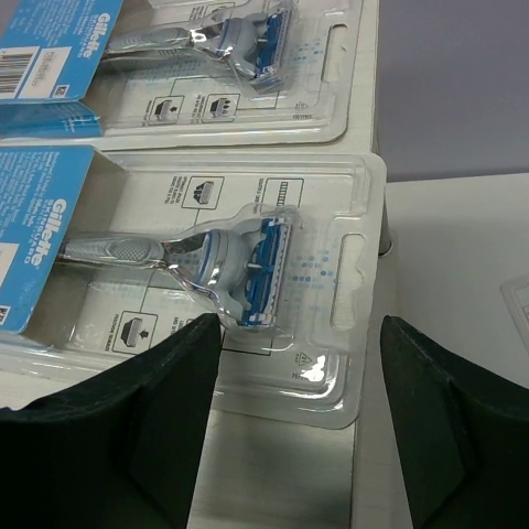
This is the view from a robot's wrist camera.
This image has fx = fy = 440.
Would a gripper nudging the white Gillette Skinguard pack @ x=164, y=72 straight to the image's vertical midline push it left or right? right
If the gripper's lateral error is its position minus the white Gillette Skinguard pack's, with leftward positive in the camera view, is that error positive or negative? negative
